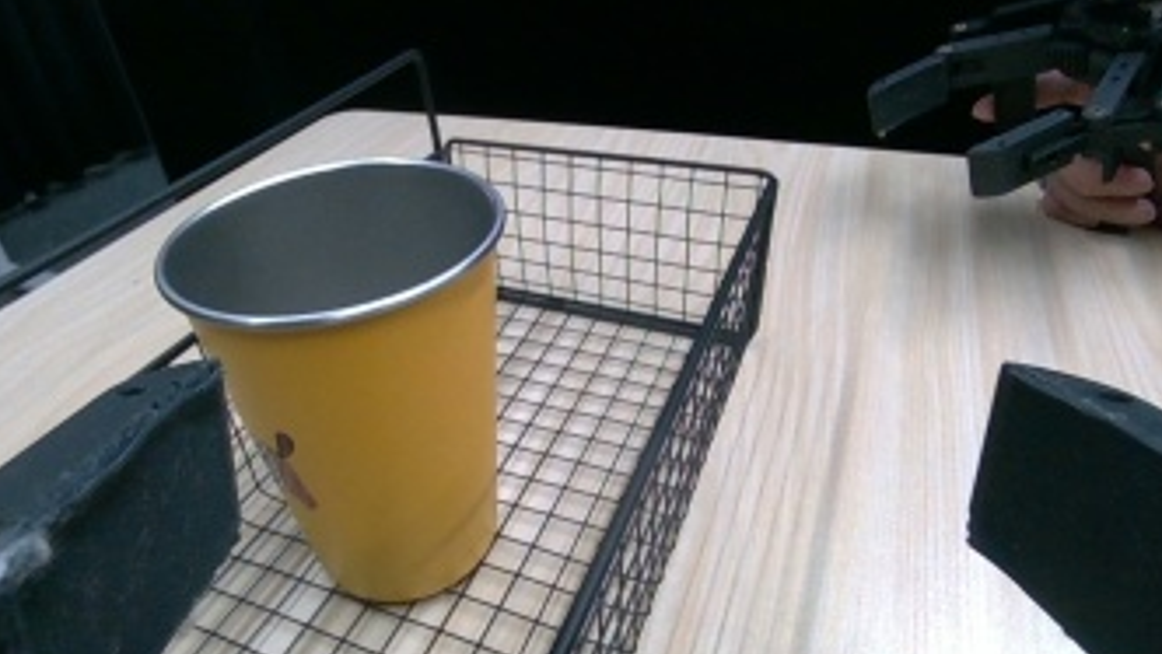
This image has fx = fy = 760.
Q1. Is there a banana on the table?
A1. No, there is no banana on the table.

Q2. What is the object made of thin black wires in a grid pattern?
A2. A wire basket

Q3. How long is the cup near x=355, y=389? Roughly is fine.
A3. around 5 inches

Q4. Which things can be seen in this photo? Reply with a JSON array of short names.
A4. ["yellow cup", "black wire basket", "wooden table", "black gripper jaws", "another black gripper", "hand"]

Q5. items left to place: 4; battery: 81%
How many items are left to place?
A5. 4 items

